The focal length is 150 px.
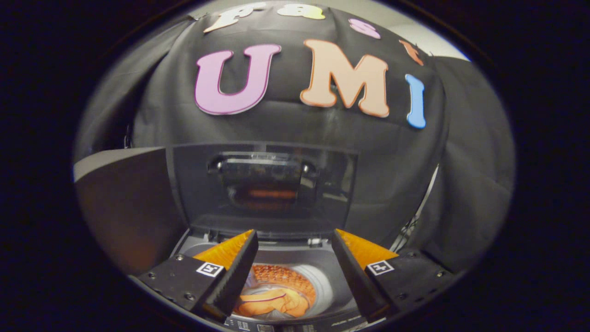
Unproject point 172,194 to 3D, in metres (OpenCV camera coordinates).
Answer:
(-0.283, 0.058, 0.248)

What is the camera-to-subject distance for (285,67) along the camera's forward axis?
1.151 feet

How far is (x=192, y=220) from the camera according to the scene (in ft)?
0.869

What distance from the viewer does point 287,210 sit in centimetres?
28.1

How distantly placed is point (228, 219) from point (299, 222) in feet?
0.483

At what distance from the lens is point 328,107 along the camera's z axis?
41.2cm

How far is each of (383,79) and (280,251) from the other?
26.37 inches

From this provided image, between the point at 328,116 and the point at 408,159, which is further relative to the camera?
the point at 408,159

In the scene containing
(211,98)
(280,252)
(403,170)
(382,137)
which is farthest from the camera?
(403,170)

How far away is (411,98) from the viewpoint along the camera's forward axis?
40.9 centimetres

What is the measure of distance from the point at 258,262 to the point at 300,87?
53.5 centimetres

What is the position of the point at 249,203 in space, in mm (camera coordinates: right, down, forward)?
(-91, 66, 267)

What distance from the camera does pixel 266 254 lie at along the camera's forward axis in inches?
10.31

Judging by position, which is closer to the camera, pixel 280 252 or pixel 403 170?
pixel 280 252

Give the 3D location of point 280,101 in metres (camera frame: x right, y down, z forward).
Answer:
(-0.051, -0.238, 0.397)

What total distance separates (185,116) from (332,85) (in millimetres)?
502

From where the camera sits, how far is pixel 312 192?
0.901 feet

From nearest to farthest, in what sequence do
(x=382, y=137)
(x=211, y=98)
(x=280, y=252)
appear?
(x=280, y=252), (x=211, y=98), (x=382, y=137)

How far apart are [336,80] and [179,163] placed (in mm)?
484

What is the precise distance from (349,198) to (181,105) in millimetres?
623

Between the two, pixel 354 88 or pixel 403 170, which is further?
pixel 403 170

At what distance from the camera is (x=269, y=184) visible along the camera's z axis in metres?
0.258

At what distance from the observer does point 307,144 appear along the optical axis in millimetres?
453
